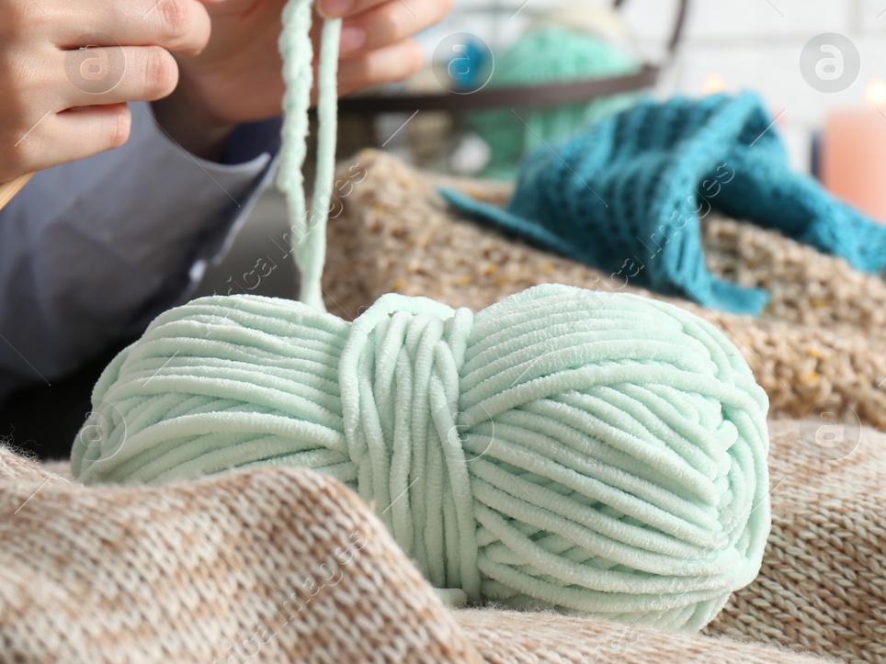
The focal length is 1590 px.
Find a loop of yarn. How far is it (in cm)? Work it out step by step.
Position in the image: (460, 409)
Opposite edges: (188, 303), (759, 544)
Size in the image = √((759 − 188)² + (544 − 303)²) = 620 px
Real size ≈ 14.1 cm
Distance from the camera = focal length × real size / size in the image = 1590 × 14.1 / 620 = 36.2 cm
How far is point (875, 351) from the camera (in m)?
0.493
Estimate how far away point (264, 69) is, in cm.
57.4
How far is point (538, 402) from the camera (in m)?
0.353
